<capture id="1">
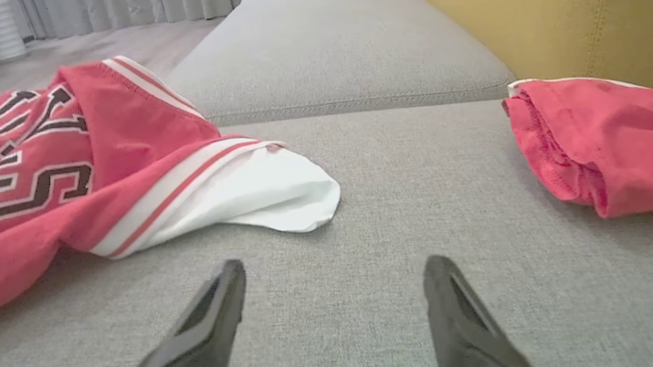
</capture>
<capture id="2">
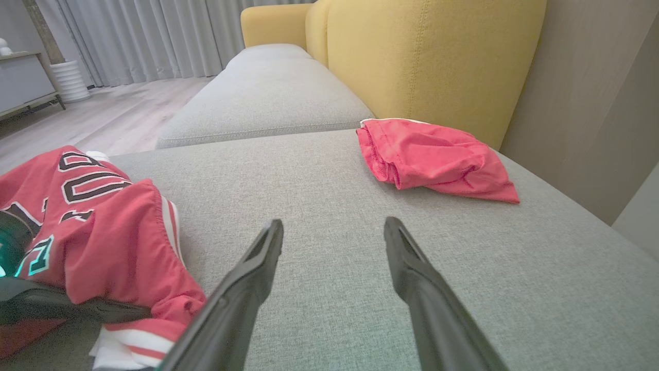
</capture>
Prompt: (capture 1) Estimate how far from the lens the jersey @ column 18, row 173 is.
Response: 237 millimeters

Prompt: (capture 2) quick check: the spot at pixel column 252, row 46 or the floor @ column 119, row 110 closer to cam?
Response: the floor @ column 119, row 110

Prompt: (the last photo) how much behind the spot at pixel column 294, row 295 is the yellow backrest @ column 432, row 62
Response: 341 millimeters

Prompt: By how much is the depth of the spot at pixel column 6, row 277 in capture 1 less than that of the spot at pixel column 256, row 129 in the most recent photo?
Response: 384 millimeters

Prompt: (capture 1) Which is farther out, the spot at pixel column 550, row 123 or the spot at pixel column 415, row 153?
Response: the spot at pixel column 415, row 153

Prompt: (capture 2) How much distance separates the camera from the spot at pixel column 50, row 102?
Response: 2298 millimeters

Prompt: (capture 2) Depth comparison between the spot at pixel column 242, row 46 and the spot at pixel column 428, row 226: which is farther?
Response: the spot at pixel column 242, row 46

